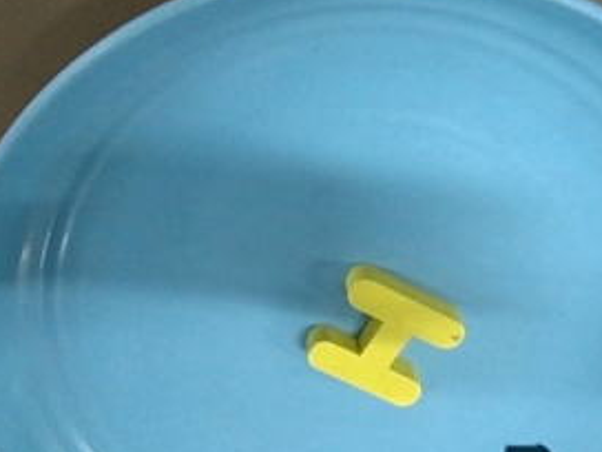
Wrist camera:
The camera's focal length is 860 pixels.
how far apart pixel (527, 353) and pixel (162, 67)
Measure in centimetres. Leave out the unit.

11.7

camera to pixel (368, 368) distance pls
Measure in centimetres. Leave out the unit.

21.8

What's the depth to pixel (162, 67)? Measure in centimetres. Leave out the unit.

18.2

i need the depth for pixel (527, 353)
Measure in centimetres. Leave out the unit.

22.3

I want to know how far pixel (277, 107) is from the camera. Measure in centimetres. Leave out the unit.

19.3

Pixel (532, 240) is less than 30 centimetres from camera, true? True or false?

True.

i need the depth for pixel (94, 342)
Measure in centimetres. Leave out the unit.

22.1

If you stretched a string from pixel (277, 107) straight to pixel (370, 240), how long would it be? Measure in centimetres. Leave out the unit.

4.1

